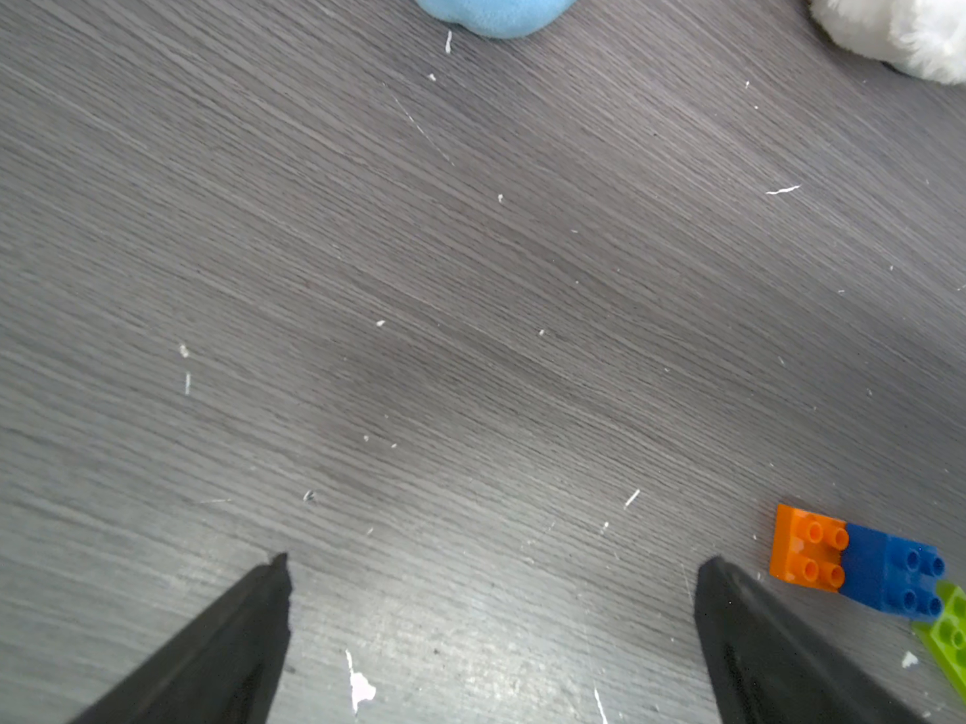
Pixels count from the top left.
Q1. Q: lateral offset of the orange brick at pixel (x=809, y=541) from the end effector's fingertips.
(1) 151 millimeters right
(2) 151 millimeters left
A1. 1

Q2. am i left of the small blue brick at pixel (x=892, y=568)
(1) No
(2) Yes
A2. 2

Q3. If the end effector travels 120 millimeters straight along where it's pointed, does it stop short of the orange brick at pixel (x=809, y=541)?
(1) No
(2) Yes
A3. 1

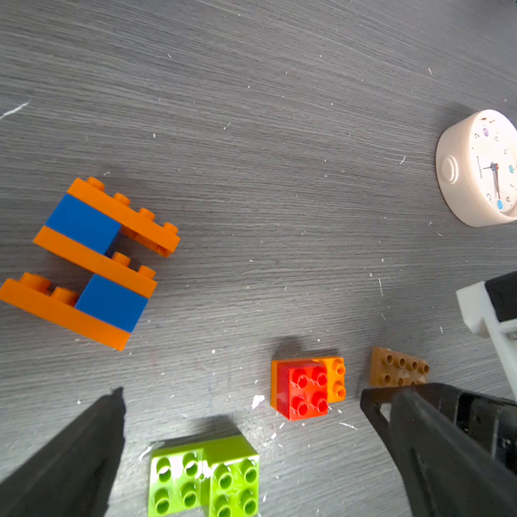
Q4. Q: lateral offset of the clock at pixel (x=482, y=160) from the end effector's fingertips.
(1) 272 millimeters left
(2) 272 millimeters right
A4. 2

Q5. am i left of the small green square brick at pixel (x=178, y=464)
(1) Yes
(2) No
A5. 2

Q6. If the end effector travels 130 millimeters straight along where it's pointed, does it stop short of the clock at pixel (x=482, y=160)?
(1) Yes
(2) No
A6. 1

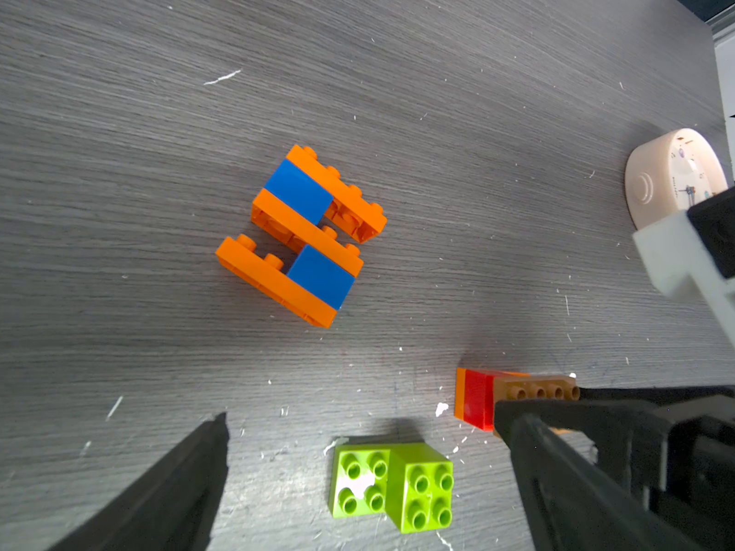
Q7. Q: lateral offset of the small green square brick at pixel (x=358, y=488) from the end effector's fingertips.
A7. 2 millimeters left

Q8. am i left of the clock at pixel (x=674, y=177)
(1) Yes
(2) No
A8. 1

Q9. If the end effector travels 370 millimeters straight along where it's pointed, does it stop short of the clock at pixel (x=674, y=177)?
(1) Yes
(2) No
A9. 2

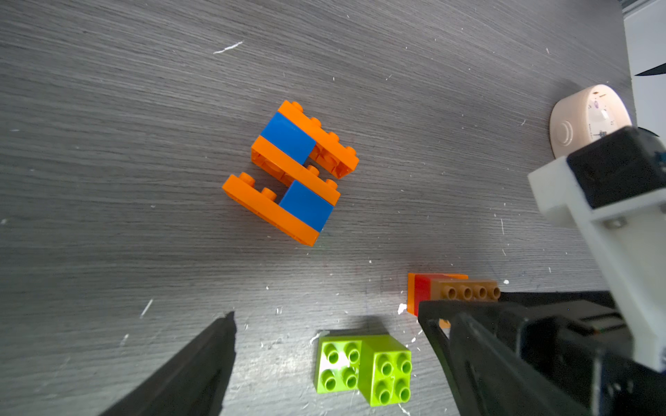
Q10. Q: lateral offset of the green two-by-four brick at pixel (x=366, y=363) from the end effector's fingertips.
(1) 21 millimeters right
(2) 21 millimeters left
A10. 1

Q11. am i left of the clock at pixel (x=588, y=114)
(1) Yes
(2) No
A11. 1

Q12. If the end effector travels 460 millimeters straight along where it's pointed, does it stop short of the clock at pixel (x=588, y=114)?
(1) No
(2) Yes
A12. 1

